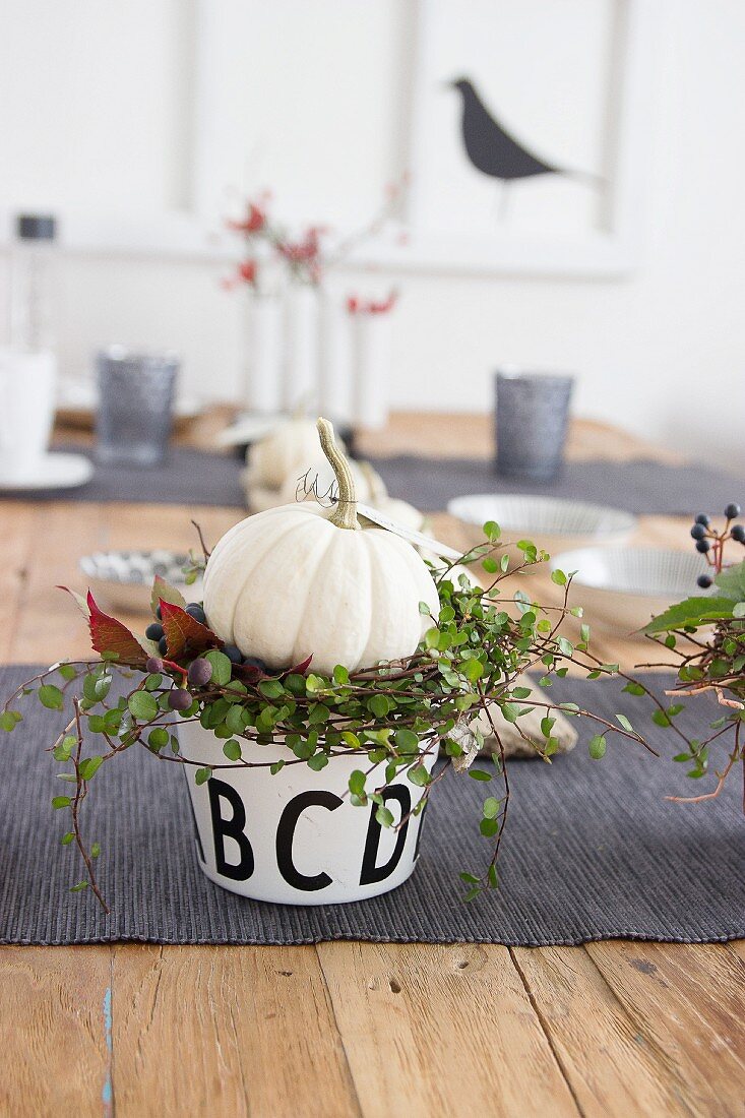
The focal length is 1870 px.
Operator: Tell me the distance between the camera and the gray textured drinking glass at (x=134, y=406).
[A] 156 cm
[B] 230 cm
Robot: [A] 156 cm
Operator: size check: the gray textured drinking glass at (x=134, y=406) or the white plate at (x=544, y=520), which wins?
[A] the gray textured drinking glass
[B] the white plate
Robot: [B] the white plate
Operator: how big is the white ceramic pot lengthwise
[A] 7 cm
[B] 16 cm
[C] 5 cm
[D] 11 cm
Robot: [D] 11 cm
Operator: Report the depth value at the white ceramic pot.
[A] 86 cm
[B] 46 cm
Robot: [A] 86 cm
